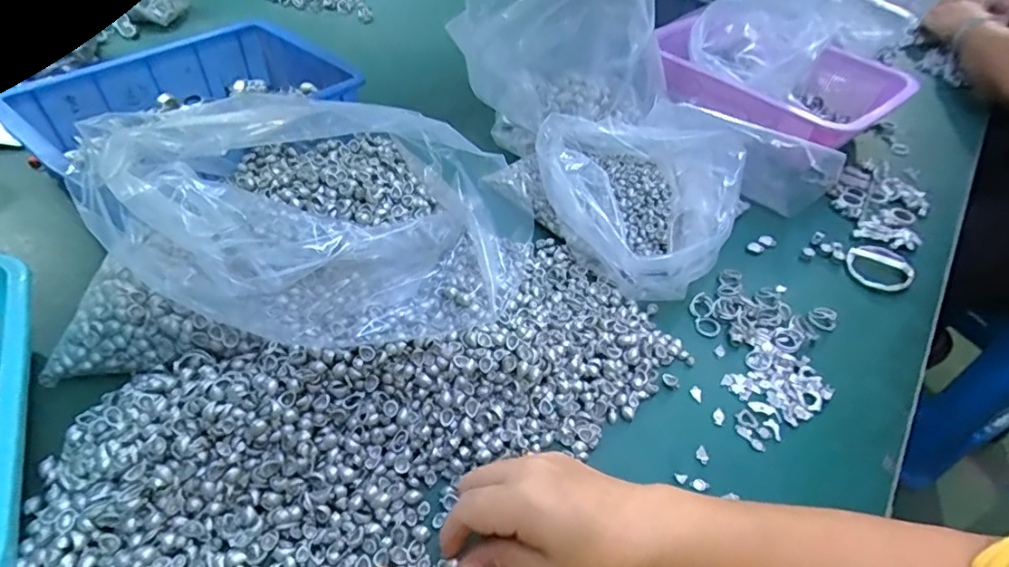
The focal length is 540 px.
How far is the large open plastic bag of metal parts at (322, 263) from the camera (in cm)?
44.2
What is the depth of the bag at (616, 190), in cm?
54.2
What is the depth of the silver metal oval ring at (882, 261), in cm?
53.1
